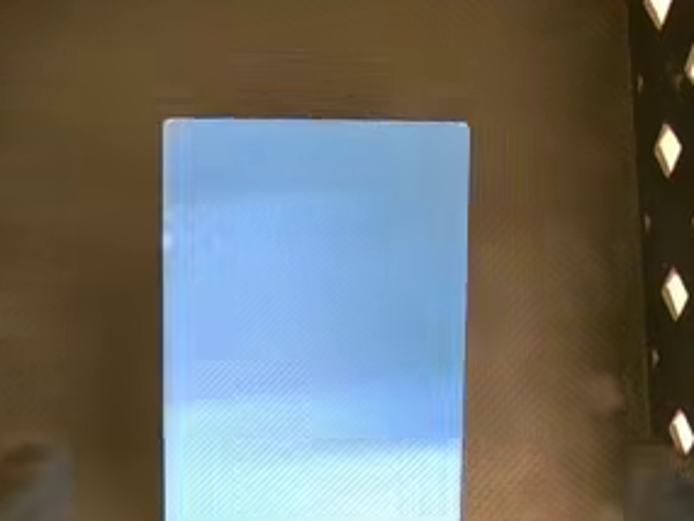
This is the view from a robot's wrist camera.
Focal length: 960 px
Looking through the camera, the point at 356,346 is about 12.8 centimeters away.
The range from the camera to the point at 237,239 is 12.6 centimeters.
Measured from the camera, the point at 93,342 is 16.3 centimeters away.
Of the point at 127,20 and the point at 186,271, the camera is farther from the point at 127,20.
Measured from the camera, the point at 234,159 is 12.6 centimeters away.
